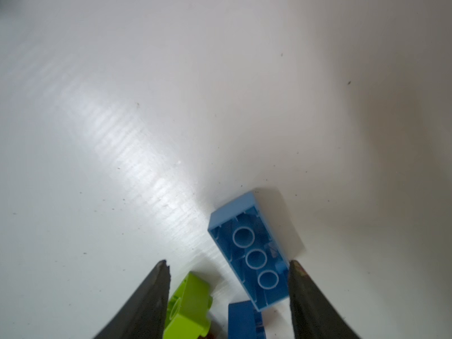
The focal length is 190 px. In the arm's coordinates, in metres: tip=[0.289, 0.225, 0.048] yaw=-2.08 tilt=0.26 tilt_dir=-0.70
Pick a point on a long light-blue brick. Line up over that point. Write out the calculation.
Long light-blue brick: at (249, 252)
Where the gripper would land: (227, 250)
Gap right in the image ≈ 0.014 m
Gap up in the image ≈ 0.000 m
Image right, in the arm's axes = (cos(yaw), sin(yaw)) = (cos(-2.08), sin(-2.08)) = (-0.487, -0.873)
Image up, in the arm's axes = (-sin(yaw), cos(yaw)) = (0.873, -0.487)
Move = gap right × image right + gap up × image up = 0.014 × (-0.487, -0.873) + 0.000 × (0.873, -0.487) = (-0.007, -0.012) m
Target = tip + move = (0.289, 0.225) + (-0.007, -0.012) = (0.282, 0.213) m
Distance to move = √((-0.007)² + (-0.012)²) = 0.014 m
Lined up already (within 0.02 m)? 0.014 < 0.02, so yes
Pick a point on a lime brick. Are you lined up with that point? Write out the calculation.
Lime brick: at (188, 308)
Where the gripper would land: (227, 250)
Gap right in the image ≈ -0.024 m
Gap up in the image ≈ -0.037 m
Image right, in the arm's axes = (cos(yaw), sin(yaw)) = (cos(-2.08), sin(-2.08)) = (-0.487, -0.873)
Image up, in the arm's axes = (-sin(yaw), cos(yaw)) = (0.873, -0.487)
Move = gap right × image right + gap up × image up = -0.024 × (-0.487, -0.873) + (-0.037) × (0.873, -0.487) = (-0.021, 0.039) m
Target = tip + move = (0.289, 0.225) + (-0.021, 0.039) = (0.268, 0.264) m
Distance to move = √((-0.021)² + 0.039²) = 0.044 m
Lined up (within 0.02 m)? 0.044 ≥ 0.02, so no
